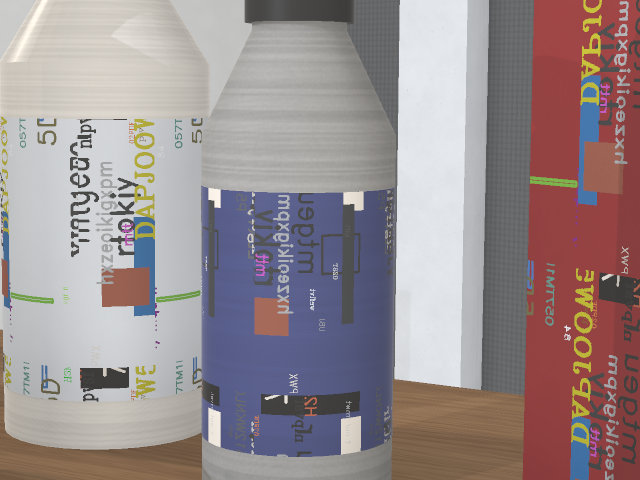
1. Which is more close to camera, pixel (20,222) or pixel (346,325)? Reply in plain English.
Pretty sure it's pixel (346,325).
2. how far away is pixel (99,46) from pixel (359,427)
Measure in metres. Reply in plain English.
The distance is about 0.141 m.
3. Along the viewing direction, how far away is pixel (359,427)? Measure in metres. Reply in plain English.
It's 0.377 m away.
